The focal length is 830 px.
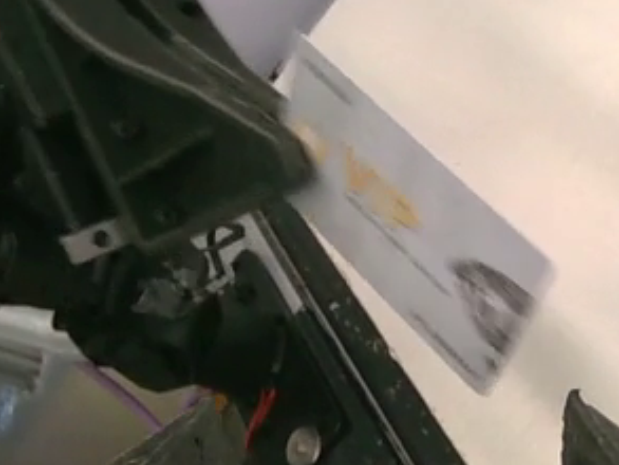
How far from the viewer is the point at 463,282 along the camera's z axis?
7.41 inches

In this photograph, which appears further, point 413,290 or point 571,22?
point 571,22

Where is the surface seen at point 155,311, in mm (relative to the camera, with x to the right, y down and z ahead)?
(-87, 46, 486)

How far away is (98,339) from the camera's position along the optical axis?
48.0 centimetres

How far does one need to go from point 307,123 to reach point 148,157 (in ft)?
0.245

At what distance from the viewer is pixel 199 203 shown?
26.0 cm

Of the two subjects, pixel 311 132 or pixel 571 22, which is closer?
pixel 311 132

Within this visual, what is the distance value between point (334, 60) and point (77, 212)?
0.428 m

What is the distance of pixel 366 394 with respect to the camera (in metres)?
0.511

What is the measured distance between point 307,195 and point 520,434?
0.800 ft

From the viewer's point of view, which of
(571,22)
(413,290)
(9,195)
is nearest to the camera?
(413,290)

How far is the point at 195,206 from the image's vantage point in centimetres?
26.1

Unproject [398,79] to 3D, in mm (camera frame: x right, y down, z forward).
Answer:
(65, -109, 608)

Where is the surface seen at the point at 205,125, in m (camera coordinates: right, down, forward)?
(-0.028, -0.029, 0.241)

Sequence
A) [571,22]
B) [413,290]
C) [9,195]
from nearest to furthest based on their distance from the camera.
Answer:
[413,290] < [9,195] < [571,22]

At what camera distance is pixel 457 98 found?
0.552m

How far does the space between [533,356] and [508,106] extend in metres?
0.168

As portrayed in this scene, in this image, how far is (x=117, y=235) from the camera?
283 mm

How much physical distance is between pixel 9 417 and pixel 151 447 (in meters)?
0.794

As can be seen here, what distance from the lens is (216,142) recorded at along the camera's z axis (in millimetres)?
239

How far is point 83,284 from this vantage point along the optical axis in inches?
16.23

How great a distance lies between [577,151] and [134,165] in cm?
27.9
